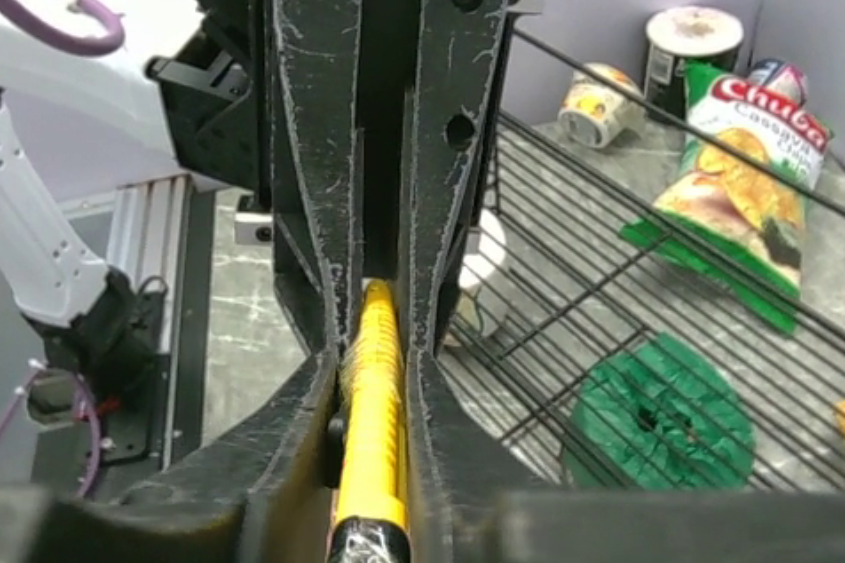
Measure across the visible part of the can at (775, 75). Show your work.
Physical size ~ 6.4 cm
Edge pixels: (753, 65), (807, 91)
Size in the image = sqrt((807 - 753)**2 + (91 - 65)**2) = 60 px
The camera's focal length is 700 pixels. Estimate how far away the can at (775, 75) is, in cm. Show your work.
Depth = focal length * physical size / size in the image = 700 * 6.4 / 60 = 74.7 cm
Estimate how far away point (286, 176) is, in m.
0.189
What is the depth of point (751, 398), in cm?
60.5
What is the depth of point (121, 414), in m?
0.680
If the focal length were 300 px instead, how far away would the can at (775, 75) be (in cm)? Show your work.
Depth = focal length * physical size / size in the image = 300 * 6.4 / 60 = 32.0 cm
